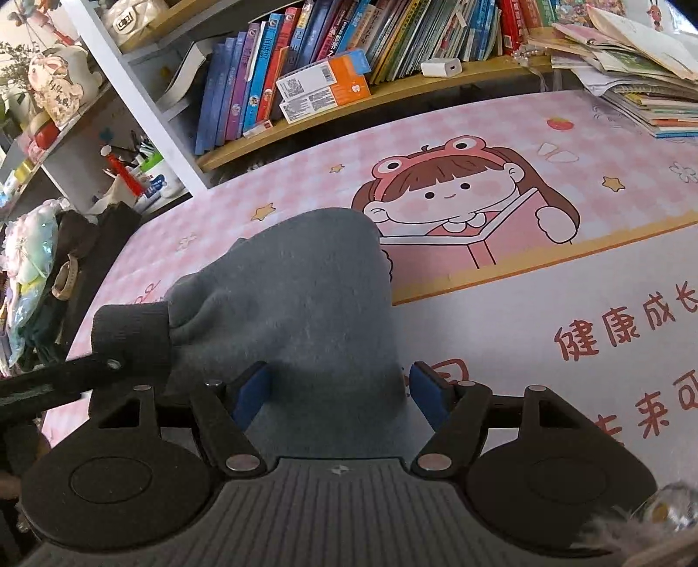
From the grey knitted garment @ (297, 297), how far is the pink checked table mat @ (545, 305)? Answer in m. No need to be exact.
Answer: 0.16 meters.
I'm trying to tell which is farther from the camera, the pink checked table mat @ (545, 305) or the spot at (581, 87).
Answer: The spot at (581, 87).
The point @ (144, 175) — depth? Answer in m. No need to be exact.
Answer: 0.59 meters.
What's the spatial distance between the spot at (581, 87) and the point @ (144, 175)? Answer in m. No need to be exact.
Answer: 0.86 meters.
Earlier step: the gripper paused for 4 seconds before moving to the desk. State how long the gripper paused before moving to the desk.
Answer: 4 seconds
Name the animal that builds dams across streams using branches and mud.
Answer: The beaver builds dams across streams using branches and mud.
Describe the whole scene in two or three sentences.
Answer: A black gripper with blue pads is in front of a grey piece of fabric lying on a desk covered by a pink and white cartoon mat. Behind it is a shelf filled with books, with an orange and white box in front of them. More clutter sits on the shelves at the left, and a stack of papers and booklets is at the upper right.
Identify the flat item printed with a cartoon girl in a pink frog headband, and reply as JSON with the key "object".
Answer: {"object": "desk mat"}
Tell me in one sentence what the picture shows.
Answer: The picture shows a gripper over a desk with a cartoon mat, a folded or bunched grey cloth item, and a shelf of books behind.
